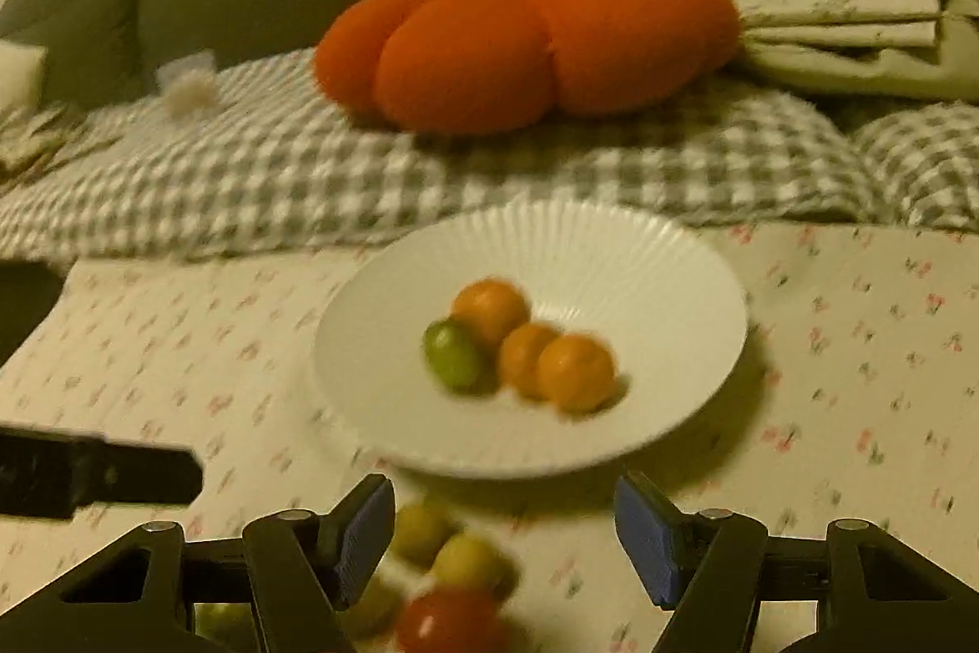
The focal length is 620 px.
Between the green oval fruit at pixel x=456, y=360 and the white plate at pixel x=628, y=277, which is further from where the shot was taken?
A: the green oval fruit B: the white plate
B
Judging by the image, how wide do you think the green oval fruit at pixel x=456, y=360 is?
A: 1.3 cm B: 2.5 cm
B
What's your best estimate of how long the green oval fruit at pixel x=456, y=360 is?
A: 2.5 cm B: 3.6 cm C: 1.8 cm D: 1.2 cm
B
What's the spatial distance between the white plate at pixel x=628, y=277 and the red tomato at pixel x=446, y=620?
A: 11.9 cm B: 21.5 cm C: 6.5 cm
B
